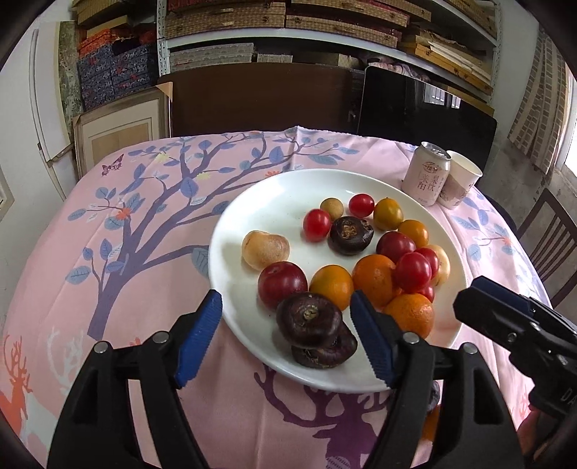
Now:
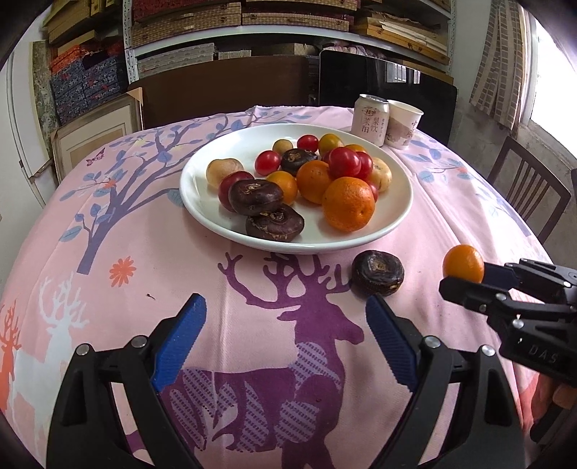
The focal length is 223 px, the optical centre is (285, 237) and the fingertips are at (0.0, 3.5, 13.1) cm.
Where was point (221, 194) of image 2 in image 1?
[263, 295]
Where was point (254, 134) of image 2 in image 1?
[300, 183]
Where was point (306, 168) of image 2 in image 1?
[366, 266]
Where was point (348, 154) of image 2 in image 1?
[420, 264]
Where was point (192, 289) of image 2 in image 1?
[226, 397]
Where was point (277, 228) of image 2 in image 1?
[329, 358]
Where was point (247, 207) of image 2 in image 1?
[300, 343]
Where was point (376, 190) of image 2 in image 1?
[433, 291]
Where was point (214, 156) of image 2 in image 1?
[251, 211]
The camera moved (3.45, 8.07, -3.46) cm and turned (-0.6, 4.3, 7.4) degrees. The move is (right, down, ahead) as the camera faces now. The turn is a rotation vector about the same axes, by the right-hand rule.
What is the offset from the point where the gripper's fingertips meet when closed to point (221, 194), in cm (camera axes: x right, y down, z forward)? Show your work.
Same point in image 1: (263, 295)
Lens distortion: small
Corrected for the turn = (263, 295) rotated by (0.6, -4.3, -7.4) degrees = (254, 296)
Shift in y = 296 − 194 = 102 px
Pixels from centre = 296 − 237 = 59 px
Depth = (focal length × move down − pixels from centre × move ahead) / shift = (223 × 8.07 − 59 × (-3.46)) / 102 = (1799.61 − (-204.14)) / 102 = 2003.75 / 102 = 19.6 cm
Right of the camera ≈ -5.9 cm
Down from the camera ≈ -3.9 cm
Offset = (right, down, depth) − fingertips = (-5.9, -3.9, 19.6) − (0.0, 3.5, 13.1) = (-5.9, -7.4, 6.5) cm
Between the fingers? no
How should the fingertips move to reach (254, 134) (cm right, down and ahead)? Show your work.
Same point in image 1: (300, 183)
Lens distortion: too large to triangulate
Estimated depth ≈ 30.5 cm
Right of the camera ≈ -4.6 cm
Down from the camera ≈ -15.5 cm
Offset = (right, down, depth) − fingertips = (-4.6, -15.5, 30.5) − (0.0, 3.5, 13.1) = (-4.6, -19.0, 17.4) cm
Between the fingers? no
